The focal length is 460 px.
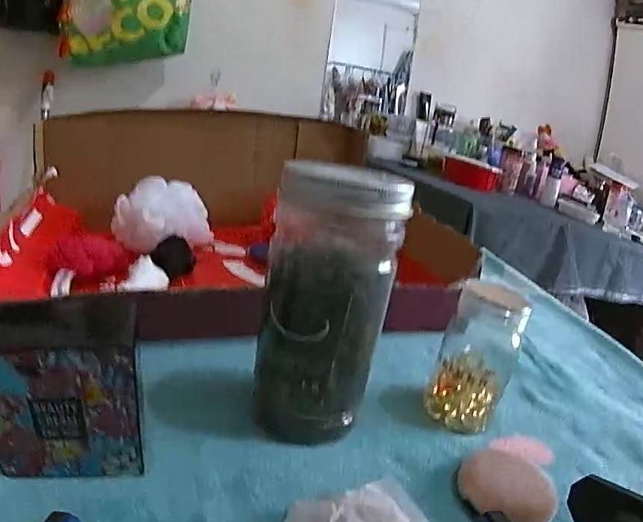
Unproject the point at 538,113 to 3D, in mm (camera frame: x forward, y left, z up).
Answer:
(1716, -894, 663)

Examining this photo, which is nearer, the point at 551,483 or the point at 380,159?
the point at 551,483

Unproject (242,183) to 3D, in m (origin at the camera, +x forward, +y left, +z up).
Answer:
(0.528, 0.089, 0.092)

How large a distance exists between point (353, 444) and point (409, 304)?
14.1cm

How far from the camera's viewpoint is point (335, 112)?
1.46 m

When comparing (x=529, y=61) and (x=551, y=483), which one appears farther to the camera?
(x=529, y=61)

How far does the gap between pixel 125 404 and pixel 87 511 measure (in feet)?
0.16

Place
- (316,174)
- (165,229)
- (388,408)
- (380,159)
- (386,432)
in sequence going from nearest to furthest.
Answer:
(316,174), (386,432), (388,408), (165,229), (380,159)

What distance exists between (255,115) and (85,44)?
810mm

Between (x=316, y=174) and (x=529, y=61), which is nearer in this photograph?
(x=316, y=174)

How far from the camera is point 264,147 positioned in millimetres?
522

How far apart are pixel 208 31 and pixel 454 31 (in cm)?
83.9

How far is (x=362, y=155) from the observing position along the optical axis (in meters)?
0.54

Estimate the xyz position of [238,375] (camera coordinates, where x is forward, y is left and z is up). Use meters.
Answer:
(0.261, 0.048, -0.067)

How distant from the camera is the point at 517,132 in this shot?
1.59m

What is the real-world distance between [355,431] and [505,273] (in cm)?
40.7

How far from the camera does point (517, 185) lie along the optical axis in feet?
4.64

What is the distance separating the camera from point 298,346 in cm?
19.8

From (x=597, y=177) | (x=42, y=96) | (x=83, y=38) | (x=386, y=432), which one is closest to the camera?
(x=386, y=432)

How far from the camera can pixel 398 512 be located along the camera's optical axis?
0.17 metres

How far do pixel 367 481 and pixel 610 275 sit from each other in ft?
4.13

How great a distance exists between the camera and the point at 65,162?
0.44 m

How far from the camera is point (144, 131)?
46.7 cm
